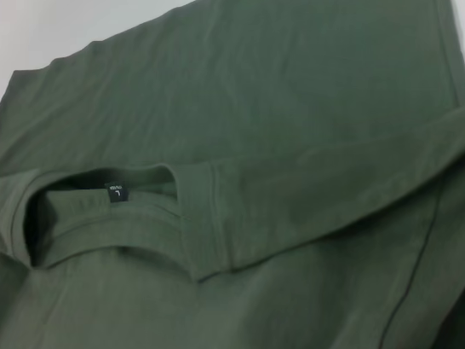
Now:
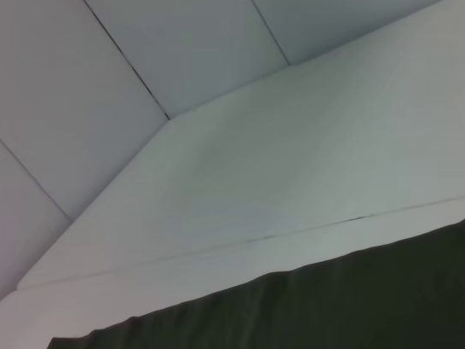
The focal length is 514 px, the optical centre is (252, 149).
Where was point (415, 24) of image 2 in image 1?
out of view
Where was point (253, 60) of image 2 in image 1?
out of view
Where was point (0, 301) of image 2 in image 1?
out of view
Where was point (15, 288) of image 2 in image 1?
out of view
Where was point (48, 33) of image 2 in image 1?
out of view
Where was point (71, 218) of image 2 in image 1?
out of view
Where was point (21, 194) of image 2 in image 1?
out of view
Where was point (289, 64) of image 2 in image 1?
out of view
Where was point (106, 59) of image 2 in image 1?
out of view
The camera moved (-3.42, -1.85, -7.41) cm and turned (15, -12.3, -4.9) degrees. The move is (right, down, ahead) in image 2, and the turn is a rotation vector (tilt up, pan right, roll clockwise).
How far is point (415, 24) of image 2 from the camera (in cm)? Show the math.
Same point in image 1: out of view, so can't triangulate
Depth by eye ≈ 88.6 cm
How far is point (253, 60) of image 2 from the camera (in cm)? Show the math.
Same point in image 1: out of view, so can't triangulate
Depth by eye ≈ 113.1 cm
